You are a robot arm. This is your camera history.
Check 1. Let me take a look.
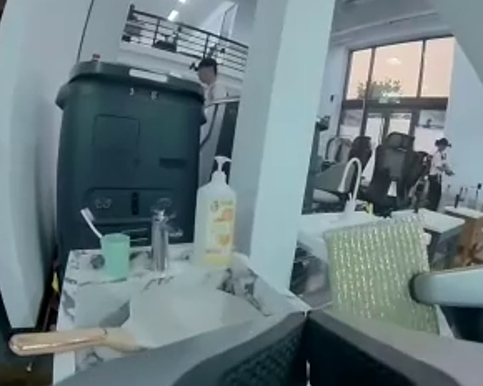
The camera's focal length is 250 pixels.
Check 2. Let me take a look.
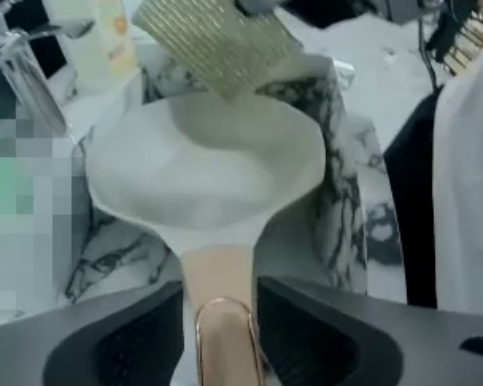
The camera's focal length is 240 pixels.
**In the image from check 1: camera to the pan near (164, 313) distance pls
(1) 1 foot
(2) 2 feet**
(2) 2 feet

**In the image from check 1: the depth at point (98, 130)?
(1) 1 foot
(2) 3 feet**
(2) 3 feet

